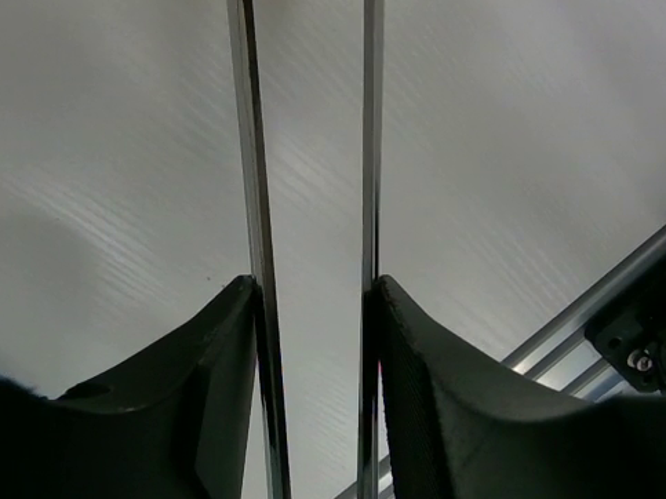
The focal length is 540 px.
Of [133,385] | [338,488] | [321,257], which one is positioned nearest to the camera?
[133,385]

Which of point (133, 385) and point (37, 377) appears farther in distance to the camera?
point (37, 377)

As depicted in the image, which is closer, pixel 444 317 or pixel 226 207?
pixel 226 207

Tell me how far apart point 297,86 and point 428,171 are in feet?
0.24

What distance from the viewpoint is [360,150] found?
237 mm

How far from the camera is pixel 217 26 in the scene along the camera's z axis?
202 millimetres

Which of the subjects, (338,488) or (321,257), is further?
(338,488)

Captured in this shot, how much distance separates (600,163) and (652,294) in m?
0.08

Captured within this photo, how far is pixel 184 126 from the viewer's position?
0.22 meters

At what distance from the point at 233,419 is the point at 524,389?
5.7 centimetres

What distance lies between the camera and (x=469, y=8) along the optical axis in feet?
0.71

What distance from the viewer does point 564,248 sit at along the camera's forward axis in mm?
283

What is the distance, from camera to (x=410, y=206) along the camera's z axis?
254mm

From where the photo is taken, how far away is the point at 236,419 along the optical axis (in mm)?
111

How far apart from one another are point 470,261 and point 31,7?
222mm

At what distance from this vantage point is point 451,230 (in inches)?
10.44

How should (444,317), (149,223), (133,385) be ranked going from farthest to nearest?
1. (444,317)
2. (149,223)
3. (133,385)

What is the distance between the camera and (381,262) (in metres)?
0.27

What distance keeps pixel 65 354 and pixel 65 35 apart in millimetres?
148

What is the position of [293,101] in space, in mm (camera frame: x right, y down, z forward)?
(-17, -62, 221)

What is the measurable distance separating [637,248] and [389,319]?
0.769ft

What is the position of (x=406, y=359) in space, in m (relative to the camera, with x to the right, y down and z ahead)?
(0.013, 0.019, 0.096)

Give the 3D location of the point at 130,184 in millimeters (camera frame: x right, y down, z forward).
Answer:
(-86, -28, 224)
